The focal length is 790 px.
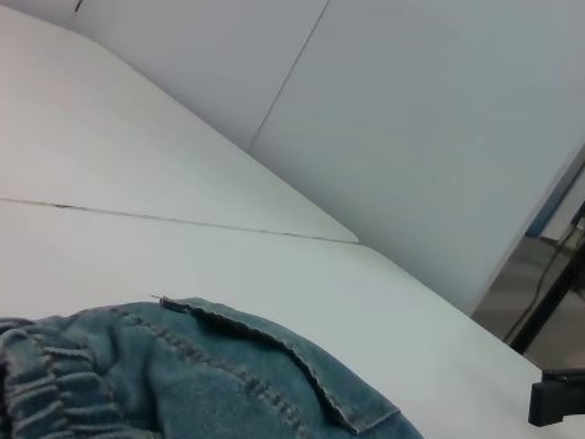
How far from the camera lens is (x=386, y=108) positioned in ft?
3.291

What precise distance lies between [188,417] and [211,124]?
2.954ft

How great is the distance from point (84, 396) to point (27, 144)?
1.437 ft

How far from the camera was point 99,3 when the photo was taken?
1260 millimetres

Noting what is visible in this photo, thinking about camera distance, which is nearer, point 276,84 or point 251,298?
point 251,298

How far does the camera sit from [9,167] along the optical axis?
1.888 feet

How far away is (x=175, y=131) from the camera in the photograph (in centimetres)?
97.0

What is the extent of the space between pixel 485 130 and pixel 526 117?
1.90 inches

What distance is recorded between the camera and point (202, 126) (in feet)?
3.587

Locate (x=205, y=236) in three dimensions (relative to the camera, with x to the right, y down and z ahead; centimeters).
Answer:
(-7.3, 1.4, 66.1)

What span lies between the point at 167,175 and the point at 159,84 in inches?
17.84

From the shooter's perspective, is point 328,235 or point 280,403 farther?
point 328,235

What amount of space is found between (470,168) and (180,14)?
0.510 meters

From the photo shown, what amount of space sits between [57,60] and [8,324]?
0.814 m

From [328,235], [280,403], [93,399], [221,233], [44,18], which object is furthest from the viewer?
[44,18]

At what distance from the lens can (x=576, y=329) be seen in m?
4.417

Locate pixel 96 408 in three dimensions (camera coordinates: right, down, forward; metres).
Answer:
(-0.060, 0.058, 0.244)

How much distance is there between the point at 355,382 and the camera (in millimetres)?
363

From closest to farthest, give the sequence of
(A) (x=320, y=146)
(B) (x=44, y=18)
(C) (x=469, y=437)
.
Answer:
(C) (x=469, y=437), (A) (x=320, y=146), (B) (x=44, y=18)

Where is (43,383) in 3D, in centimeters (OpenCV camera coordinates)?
(-7.3, 4.8, 23.5)

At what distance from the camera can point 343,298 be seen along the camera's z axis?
0.700 meters

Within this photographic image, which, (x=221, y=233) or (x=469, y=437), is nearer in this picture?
(x=469, y=437)

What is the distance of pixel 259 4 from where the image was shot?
1.112 meters
